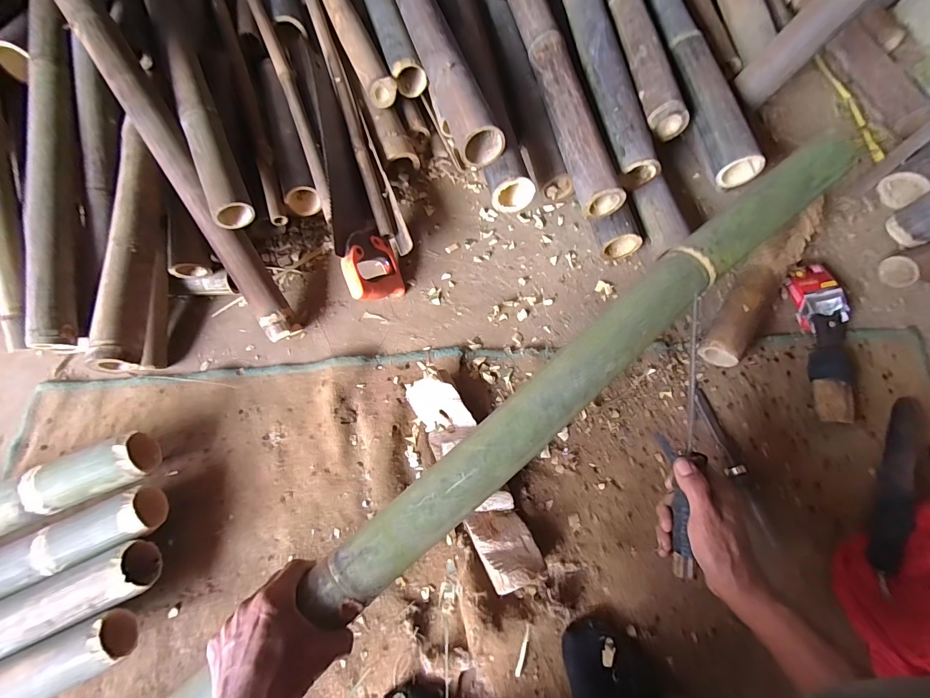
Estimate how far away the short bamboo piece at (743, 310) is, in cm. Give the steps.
Edges: (769, 267), (713, 365)
True size across the view ≈ 17.8 cm
Apparent size = √((769 - 713)² + (365 - 267)²) = 113 px
Focal length ≈ 400 px
Depth = focal length × true size / apparent size = 400 × 17.8 / 113 = 63.0 cm
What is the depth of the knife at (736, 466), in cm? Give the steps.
Edges: (698, 386), (770, 542)
True size across the view ≈ 24.9 cm
Apparent size = √((770 - 698)² + (542 - 386)²) = 172 px
Depth = focal length × true size / apparent size = 400 × 24.9 / 172 = 57.9 cm
